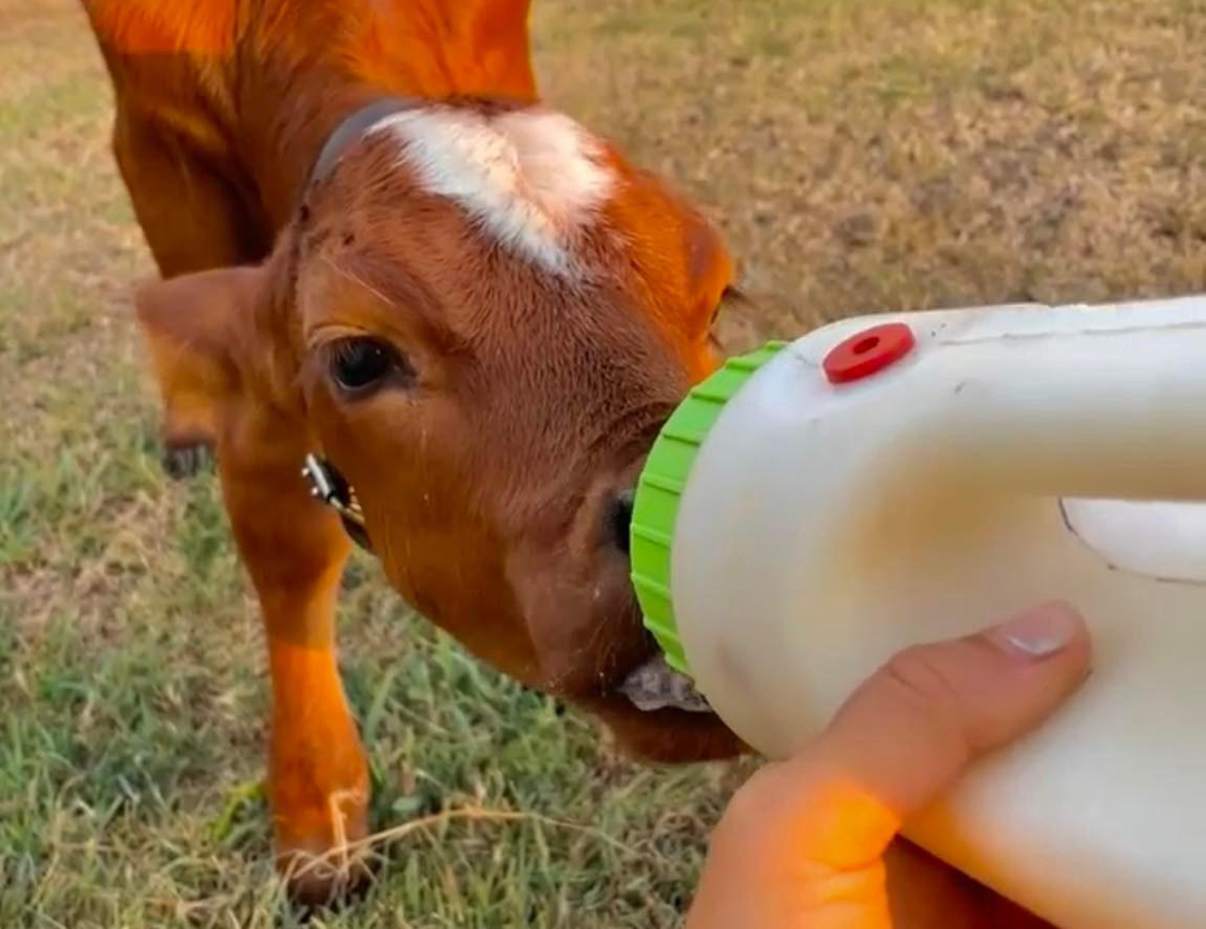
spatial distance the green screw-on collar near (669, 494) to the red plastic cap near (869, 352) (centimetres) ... 6.8
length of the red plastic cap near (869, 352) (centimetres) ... 2.0
